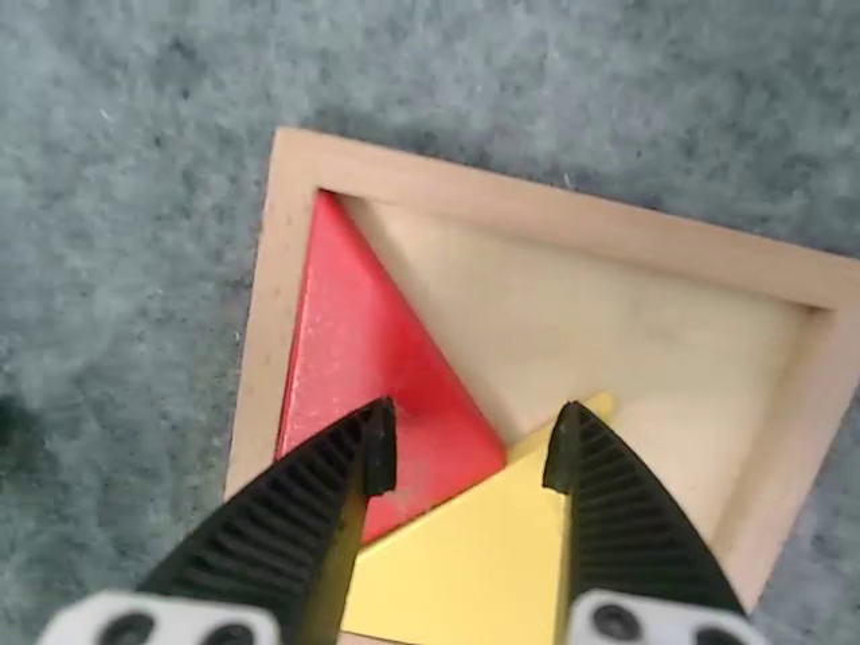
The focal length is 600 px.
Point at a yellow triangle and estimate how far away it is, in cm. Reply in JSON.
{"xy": [470, 556], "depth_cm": 14.2}
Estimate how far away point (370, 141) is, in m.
0.122
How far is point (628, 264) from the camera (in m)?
0.122
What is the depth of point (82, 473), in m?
0.148
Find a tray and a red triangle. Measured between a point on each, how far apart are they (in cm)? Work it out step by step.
Tray: pixel (538, 207), depth: about 12.0 cm
Red triangle: pixel (356, 364), depth: about 13.2 cm
Offset in the image plane: about 4.9 cm
Depth offset = 13.2 - 12.0 = 1.2 cm
Distance = sqrt(offset in the image plane^2 + depth offset^2) = sqrt(4.9^2 + 1.2^2) = 5.0 cm
